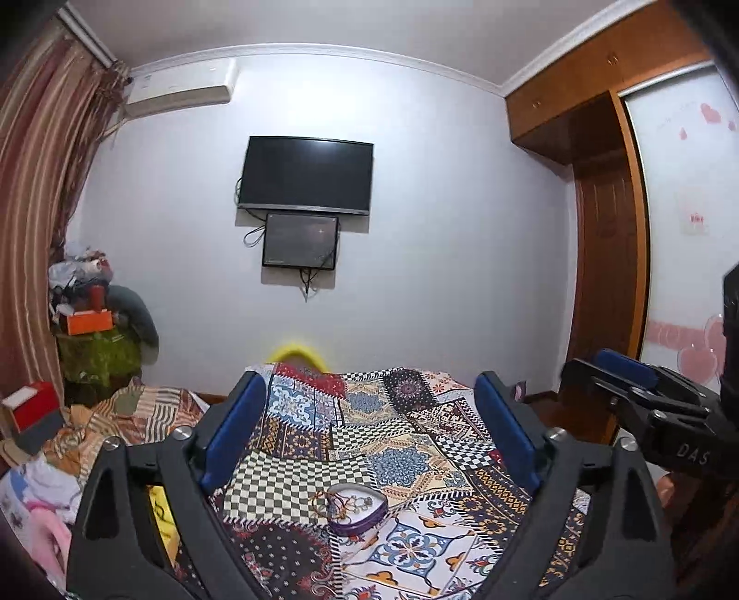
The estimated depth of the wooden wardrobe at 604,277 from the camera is 155 cm.
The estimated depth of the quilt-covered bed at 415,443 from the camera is 56 cm.
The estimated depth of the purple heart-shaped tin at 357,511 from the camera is 35 cm.
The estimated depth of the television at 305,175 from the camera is 141 cm.
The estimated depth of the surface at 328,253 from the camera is 147 cm.
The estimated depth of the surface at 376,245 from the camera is 159 cm.
